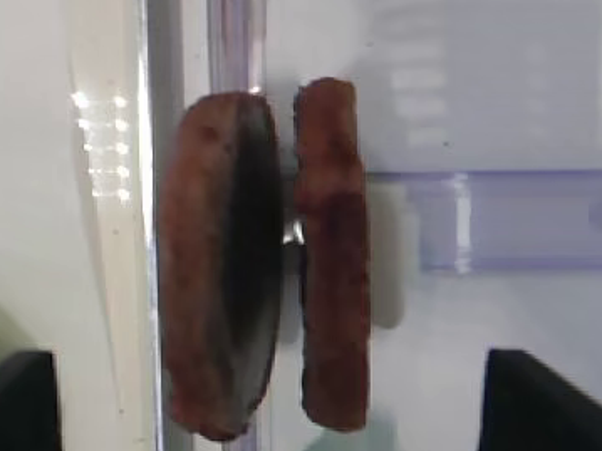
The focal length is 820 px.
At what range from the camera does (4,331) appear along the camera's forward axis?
274 millimetres

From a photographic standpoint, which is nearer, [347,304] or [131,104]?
[347,304]

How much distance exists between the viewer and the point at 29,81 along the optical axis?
0.858ft

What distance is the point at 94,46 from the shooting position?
26.0cm

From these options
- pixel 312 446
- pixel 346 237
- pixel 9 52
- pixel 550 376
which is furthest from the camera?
pixel 312 446

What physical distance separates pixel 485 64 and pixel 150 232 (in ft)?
0.400

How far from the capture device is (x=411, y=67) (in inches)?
10.49

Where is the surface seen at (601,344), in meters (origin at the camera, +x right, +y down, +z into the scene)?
(0.101, 0.040, 0.282)

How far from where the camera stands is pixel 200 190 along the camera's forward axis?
0.185m

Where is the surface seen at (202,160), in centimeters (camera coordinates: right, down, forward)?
(-2.3, -1.5, 18.9)

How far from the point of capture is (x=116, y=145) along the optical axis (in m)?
0.266

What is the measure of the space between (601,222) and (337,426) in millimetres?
127

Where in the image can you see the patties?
(232, 264)

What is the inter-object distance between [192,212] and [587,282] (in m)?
0.155

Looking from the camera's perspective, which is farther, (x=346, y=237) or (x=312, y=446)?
(x=312, y=446)

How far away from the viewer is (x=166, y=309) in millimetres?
187

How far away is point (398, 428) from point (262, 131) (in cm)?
12.4

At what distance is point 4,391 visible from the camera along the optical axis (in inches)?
3.98
